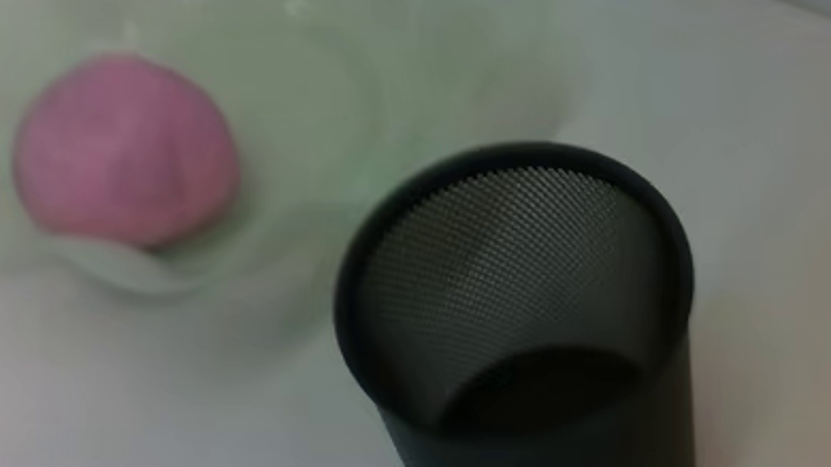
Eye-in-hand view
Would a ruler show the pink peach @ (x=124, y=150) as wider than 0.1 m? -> nope
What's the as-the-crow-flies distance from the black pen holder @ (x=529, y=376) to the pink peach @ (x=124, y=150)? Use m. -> Around 0.139 m, point to point.
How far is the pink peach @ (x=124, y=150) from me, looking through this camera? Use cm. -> Maybe 39.0 cm.
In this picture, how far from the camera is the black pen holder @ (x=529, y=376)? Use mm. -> It's roughly 387 mm from the lens.
